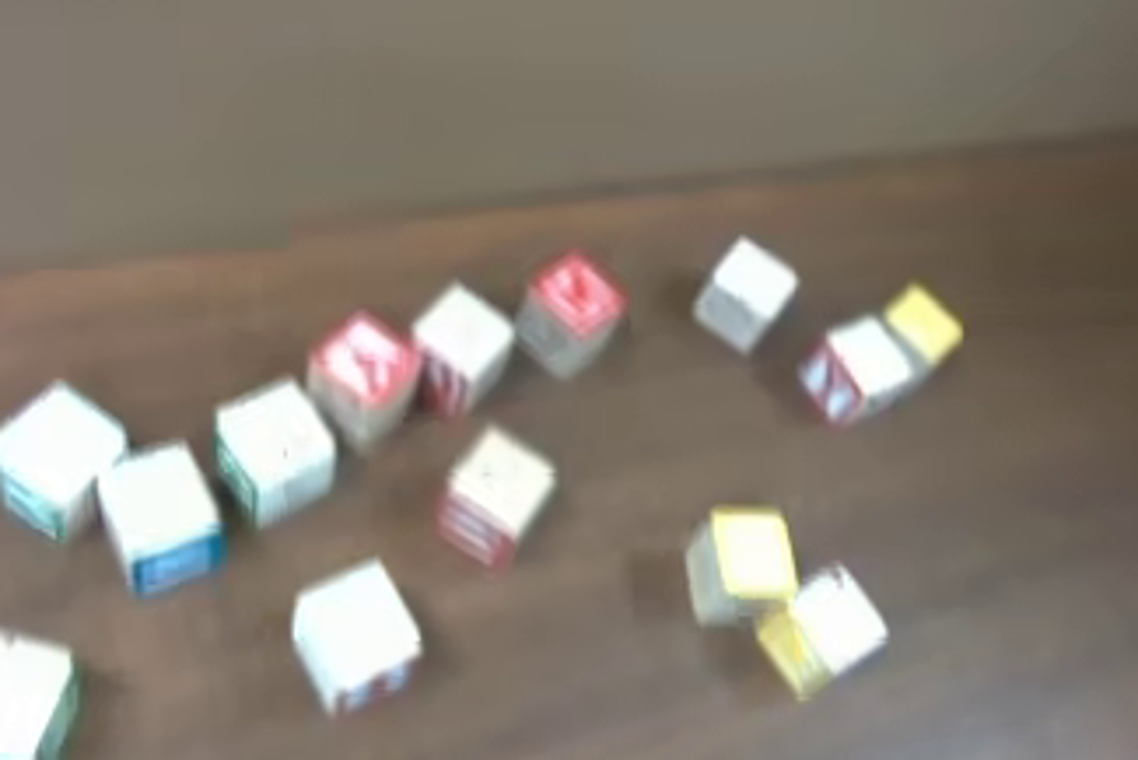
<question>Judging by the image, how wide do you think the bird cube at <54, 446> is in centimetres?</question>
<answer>3.5 centimetres</answer>
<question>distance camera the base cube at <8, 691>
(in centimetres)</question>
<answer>31.9 centimetres</answer>
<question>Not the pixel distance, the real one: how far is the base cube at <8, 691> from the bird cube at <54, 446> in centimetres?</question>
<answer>8.0 centimetres</answer>
